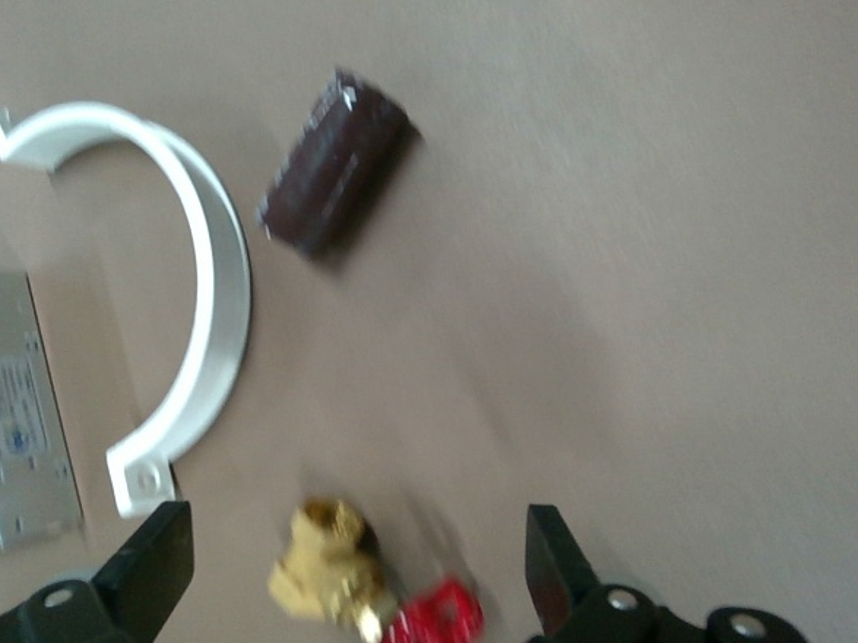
Give the vertical distance between the gripper's pointing direction and the dark brown electrolytic capacitor at pixel (355,124) in the hand-mounted camera view. Use a full sentence.
The gripper-frame vertical offset from the gripper line to the dark brown electrolytic capacitor at pixel (355,124) comes out to 125 millimetres up.
Relative to my fingertips, how far to the side is the dark brown electrolytic capacitor at pixel (355,124)? Use a full sentence.
The side offset from the fingertips to the dark brown electrolytic capacitor at pixel (355,124) works out to 3 millimetres left.
is the curved white plastic strip at pixel (57,132) left of the jaws
True or false?
True.
